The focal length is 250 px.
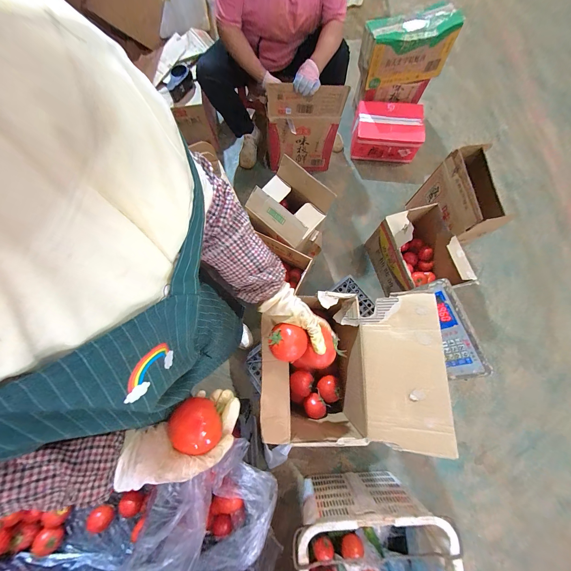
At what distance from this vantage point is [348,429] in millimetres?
606

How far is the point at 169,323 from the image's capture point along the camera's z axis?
26.0 centimetres

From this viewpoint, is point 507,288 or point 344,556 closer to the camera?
point 344,556

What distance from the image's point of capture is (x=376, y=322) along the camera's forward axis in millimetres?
550

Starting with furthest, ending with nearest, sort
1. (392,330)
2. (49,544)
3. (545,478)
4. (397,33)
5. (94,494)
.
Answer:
1. (397,33)
2. (545,478)
3. (49,544)
4. (392,330)
5. (94,494)

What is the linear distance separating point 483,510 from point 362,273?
1.190m

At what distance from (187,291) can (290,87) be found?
111.6 centimetres

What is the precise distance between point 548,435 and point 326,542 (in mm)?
1075

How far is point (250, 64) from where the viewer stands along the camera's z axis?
1.122m

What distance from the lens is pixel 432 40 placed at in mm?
1282

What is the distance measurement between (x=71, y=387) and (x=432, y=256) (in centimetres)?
134.2

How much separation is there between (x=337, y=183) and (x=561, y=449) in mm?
1652

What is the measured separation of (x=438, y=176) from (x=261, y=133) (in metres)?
0.936

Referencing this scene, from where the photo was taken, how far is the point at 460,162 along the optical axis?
38.20 inches

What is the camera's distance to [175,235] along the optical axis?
0.723 feet

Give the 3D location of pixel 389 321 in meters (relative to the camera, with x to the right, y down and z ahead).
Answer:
(0.228, 0.079, 0.539)

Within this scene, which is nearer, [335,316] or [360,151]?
[335,316]

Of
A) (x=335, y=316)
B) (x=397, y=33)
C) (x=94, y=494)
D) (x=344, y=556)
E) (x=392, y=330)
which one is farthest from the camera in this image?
(x=397, y=33)

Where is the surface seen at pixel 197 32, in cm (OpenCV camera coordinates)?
(-44.5, -127.7, 124.2)

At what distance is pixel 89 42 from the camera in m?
0.130

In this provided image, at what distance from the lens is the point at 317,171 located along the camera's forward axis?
152.0 cm

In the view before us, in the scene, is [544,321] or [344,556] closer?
[344,556]

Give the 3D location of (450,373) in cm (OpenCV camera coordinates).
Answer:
(41.7, 22.2, 62.1)
